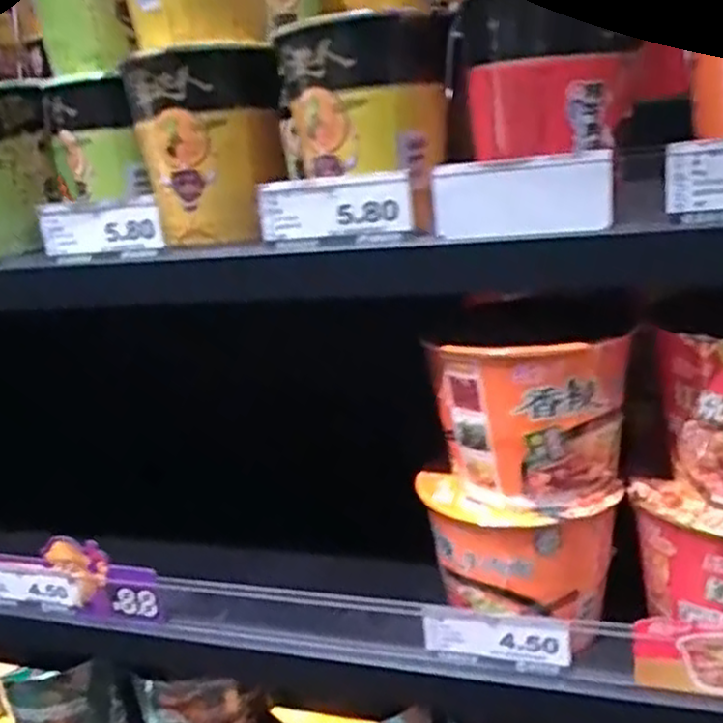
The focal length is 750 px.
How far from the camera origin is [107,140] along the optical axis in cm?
51.7

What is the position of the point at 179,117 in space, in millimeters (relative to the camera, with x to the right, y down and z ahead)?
(-109, -146, 449)

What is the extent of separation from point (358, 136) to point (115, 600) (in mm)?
409

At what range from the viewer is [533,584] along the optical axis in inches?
18.03

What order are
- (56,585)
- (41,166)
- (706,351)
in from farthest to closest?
(56,585) → (41,166) → (706,351)

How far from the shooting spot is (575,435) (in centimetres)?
43.8

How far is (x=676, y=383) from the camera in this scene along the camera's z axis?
1.430 feet

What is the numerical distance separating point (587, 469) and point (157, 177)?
0.32 meters

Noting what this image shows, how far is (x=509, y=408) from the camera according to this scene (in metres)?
0.43

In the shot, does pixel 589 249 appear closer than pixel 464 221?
No

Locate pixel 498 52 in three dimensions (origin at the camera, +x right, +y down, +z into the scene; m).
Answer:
(0.073, -0.165, 0.401)

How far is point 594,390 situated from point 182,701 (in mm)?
434

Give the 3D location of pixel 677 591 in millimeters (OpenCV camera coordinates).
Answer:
(190, 138, 453)

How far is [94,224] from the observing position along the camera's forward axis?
18.94 inches

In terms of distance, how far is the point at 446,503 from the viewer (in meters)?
0.49

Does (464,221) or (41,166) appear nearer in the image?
(464,221)

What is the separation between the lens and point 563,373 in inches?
16.50

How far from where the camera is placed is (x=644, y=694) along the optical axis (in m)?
0.46

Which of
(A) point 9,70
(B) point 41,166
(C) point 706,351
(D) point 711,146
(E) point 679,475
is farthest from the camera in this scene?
(A) point 9,70

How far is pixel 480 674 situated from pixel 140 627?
0.902 feet

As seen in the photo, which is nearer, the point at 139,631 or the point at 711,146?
the point at 711,146

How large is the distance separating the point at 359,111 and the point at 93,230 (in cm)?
19.5

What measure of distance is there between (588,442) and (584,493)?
0.04m
